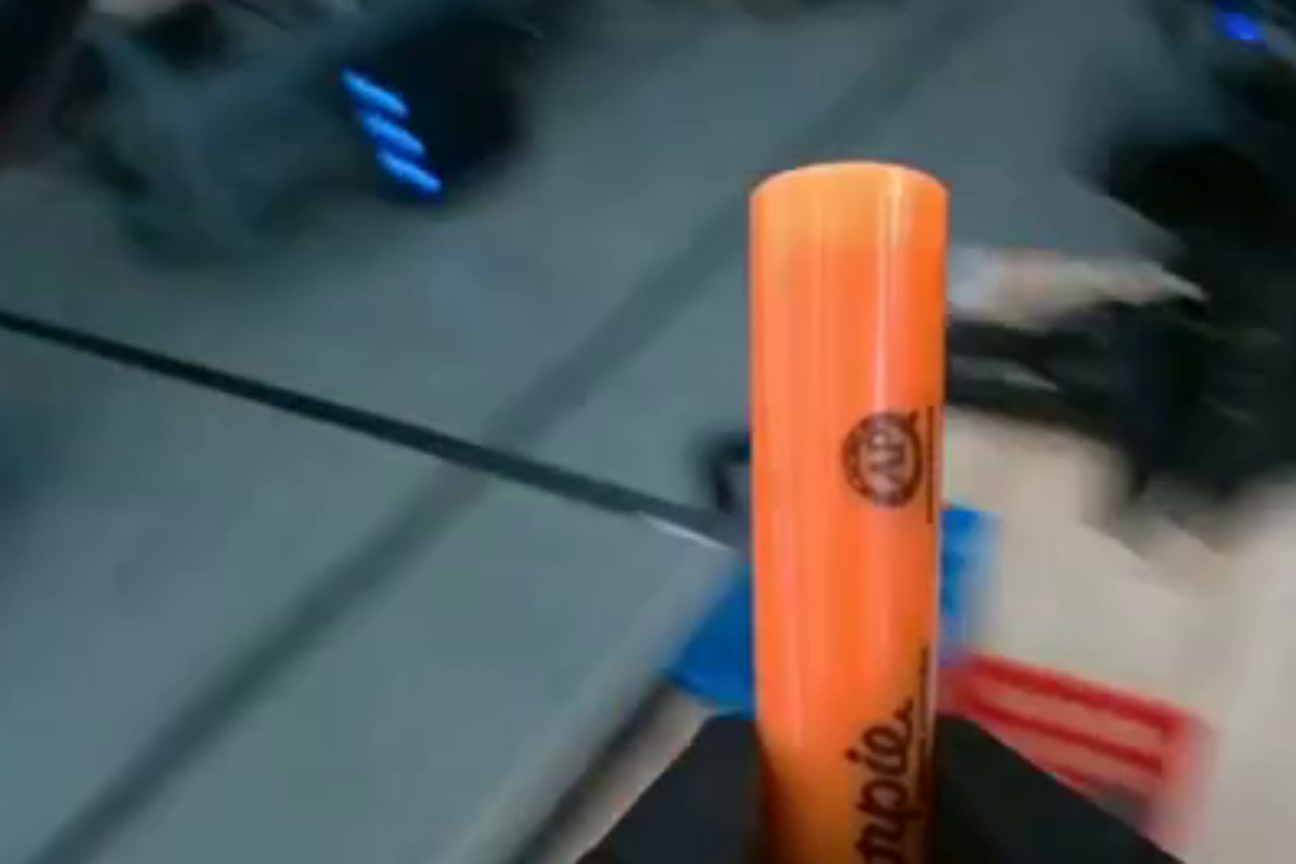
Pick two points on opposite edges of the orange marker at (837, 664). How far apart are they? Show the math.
True span: about 1.6 cm
Endpoints: (757, 664), (934, 664)
Apparent span = 934 - 757 = 177 px
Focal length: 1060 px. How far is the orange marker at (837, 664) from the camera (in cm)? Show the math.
Depth = focal length * true span / apparent span = 1060 * 1.6 / 177 = 9.6 cm
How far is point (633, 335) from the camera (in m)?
2.667
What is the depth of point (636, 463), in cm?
227.2
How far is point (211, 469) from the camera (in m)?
2.625
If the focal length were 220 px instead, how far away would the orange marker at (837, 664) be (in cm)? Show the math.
Depth = focal length * true span / apparent span = 220 * 1.6 / 177 = 2.0 cm
